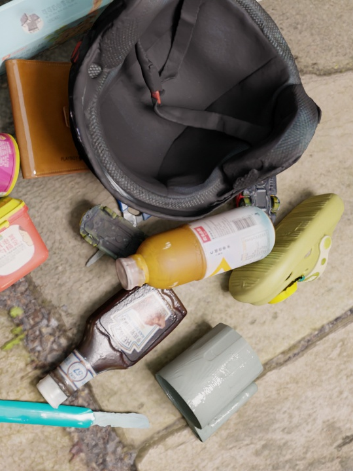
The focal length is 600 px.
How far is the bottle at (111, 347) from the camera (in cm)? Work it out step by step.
Opposite edges: (42, 395), (173, 291)
Real size ≈ 19.9 cm
Size in pixels = √((173 - 42)² + (395 - 291)²) = 167 px
Depth = focal length × real size / size in pixels = 600 × 19.9 / 167 = 71.5 cm
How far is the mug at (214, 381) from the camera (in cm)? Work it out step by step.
Opposite edges: (178, 410), (253, 350)
Real size ≈ 11.8 cm
Size in pixels = √((253 - 178)² + (410 - 350)²) = 96 px
Depth = focal length × real size / size in pixels = 600 × 11.8 / 96 = 73.8 cm
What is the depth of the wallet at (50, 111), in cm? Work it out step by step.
Opposite edges: (36, 60), (55, 175)
Real size ≈ 13.5 cm
Size in pixels = √((55 - 36)² + (175 - 60)²) = 117 px
Depth = focal length × real size / size in pixels = 600 × 13.5 / 117 = 69.2 cm
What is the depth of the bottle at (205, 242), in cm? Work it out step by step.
Opposite edges: (117, 276), (273, 225)
Real size ≈ 19.0 cm
Size in pixels = √((273 - 117)² + (276 - 225)²) = 164 px
Depth = focal length × real size / size in pixels = 600 × 19.0 / 164 = 69.5 cm
